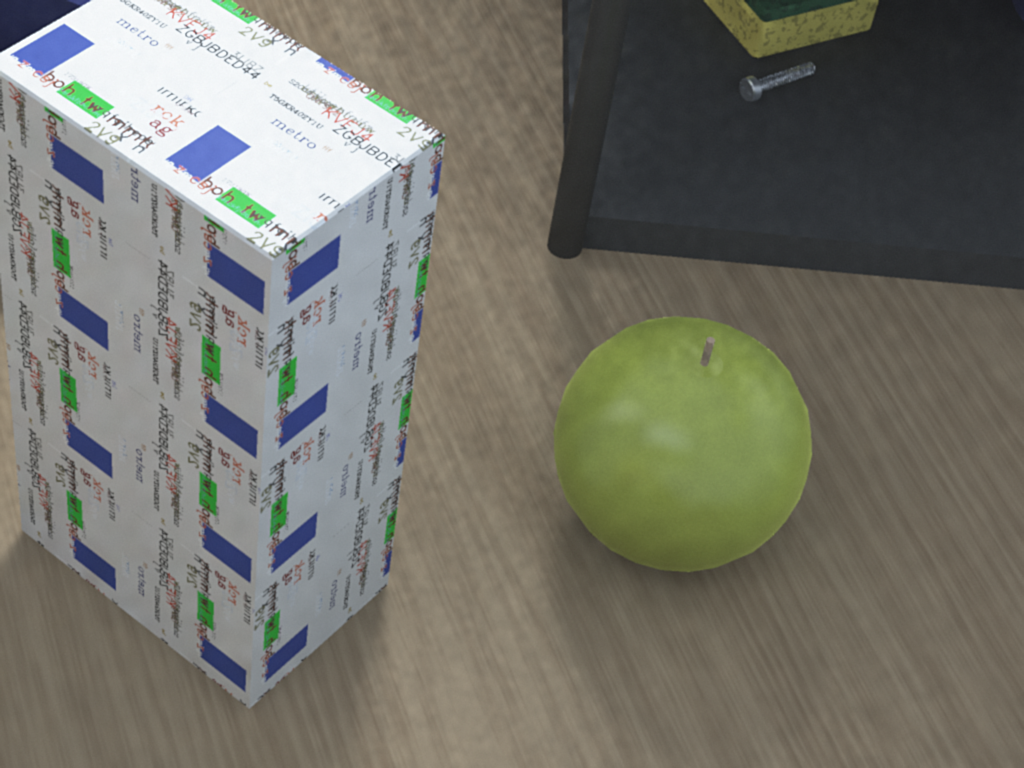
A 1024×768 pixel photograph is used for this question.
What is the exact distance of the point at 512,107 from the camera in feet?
2.65

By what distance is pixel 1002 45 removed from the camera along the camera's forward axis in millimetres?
847

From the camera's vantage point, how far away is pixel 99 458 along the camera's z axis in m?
0.58

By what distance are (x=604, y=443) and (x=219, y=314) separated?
0.519 feet

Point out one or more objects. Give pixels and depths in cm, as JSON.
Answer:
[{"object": "bolt", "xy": [757, 87], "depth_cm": 79.7}]

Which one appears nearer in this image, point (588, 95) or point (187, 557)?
point (187, 557)

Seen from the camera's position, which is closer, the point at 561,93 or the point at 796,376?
the point at 796,376

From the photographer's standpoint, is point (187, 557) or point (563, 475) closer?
point (187, 557)

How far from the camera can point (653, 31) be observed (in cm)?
82.6

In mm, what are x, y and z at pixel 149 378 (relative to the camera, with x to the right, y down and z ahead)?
(-94, -1, 542)

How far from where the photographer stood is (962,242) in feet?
2.51

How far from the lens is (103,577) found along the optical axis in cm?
62.6

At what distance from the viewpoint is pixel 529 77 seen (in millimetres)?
822

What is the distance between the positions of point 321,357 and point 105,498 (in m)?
0.11

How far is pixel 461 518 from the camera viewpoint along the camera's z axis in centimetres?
67.0

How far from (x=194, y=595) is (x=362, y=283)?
0.12m

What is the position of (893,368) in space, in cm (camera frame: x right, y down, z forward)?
(13.5, -0.5, 73.9)

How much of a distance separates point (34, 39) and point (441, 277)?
0.814 ft
